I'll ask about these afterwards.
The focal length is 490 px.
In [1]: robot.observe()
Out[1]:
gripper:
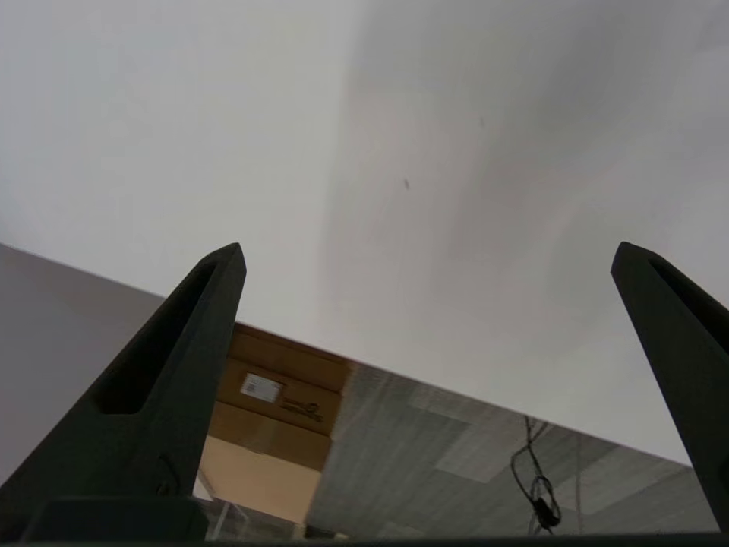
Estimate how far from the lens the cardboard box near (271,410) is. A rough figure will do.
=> Along the camera's viewing axis, the cardboard box near (271,410) is 913mm out.
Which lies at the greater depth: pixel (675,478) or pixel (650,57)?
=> Out of pixel (675,478) and pixel (650,57), the one further from the camera is pixel (675,478).
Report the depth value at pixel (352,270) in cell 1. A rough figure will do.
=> Pixel (352,270) in cell 1 has a depth from the camera of 245mm.
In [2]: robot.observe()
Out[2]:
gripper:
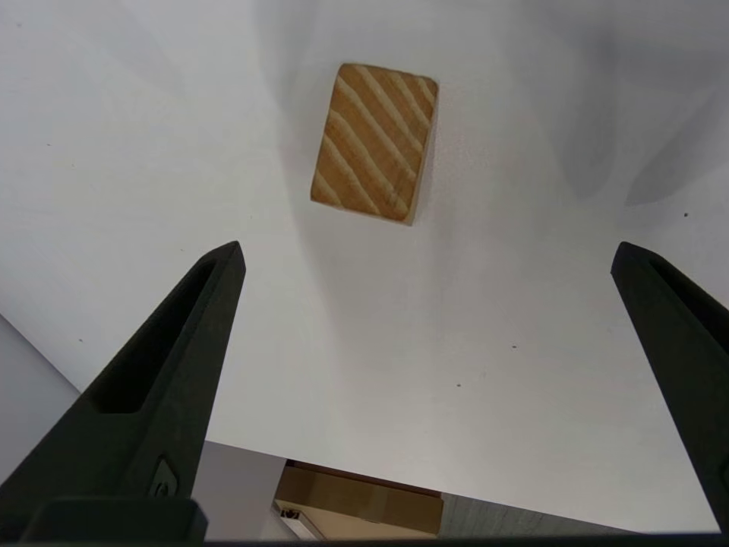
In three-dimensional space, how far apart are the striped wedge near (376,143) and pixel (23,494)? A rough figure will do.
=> From the striped wedge near (376,143) to pixel (23,494) it is 95mm.
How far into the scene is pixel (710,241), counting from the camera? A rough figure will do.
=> From the viewpoint of this photo, pixel (710,241) is 130mm away.
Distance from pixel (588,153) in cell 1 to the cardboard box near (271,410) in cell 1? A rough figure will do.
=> Taking depth into account, the cardboard box near (271,410) in cell 1 and pixel (588,153) in cell 1 are 840mm apart.
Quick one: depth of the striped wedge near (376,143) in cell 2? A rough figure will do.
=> The striped wedge near (376,143) in cell 2 appears at a camera distance of 121mm.
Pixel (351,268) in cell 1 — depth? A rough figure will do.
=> From the lens, pixel (351,268) in cell 1 is about 244mm away.
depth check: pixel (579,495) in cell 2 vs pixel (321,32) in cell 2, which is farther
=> Between pixel (579,495) in cell 2 and pixel (321,32) in cell 2, the greater distance from the camera belongs to pixel (579,495) in cell 2.
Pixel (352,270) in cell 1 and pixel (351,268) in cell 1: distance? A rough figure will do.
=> From pixel (352,270) in cell 1 to pixel (351,268) in cell 1 it is 1mm.
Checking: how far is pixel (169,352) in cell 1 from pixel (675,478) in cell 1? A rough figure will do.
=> In the real scene, pixel (169,352) in cell 1 and pixel (675,478) in cell 1 are separated by 1765mm, point to point.
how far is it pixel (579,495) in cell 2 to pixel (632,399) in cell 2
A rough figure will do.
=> Between pixel (579,495) in cell 2 and pixel (632,399) in cell 2, the distance is 112mm.
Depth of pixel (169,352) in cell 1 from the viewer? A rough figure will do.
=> The range from the camera to pixel (169,352) in cell 1 is 92mm.
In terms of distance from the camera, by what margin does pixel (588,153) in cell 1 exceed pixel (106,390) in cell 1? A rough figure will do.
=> Pixel (588,153) in cell 1 sits deeper in the scene than pixel (106,390) in cell 1, by 85mm.
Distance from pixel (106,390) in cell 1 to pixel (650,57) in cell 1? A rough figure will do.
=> A string stretched from pixel (650,57) in cell 1 to pixel (106,390) in cell 1 would measure 162mm.
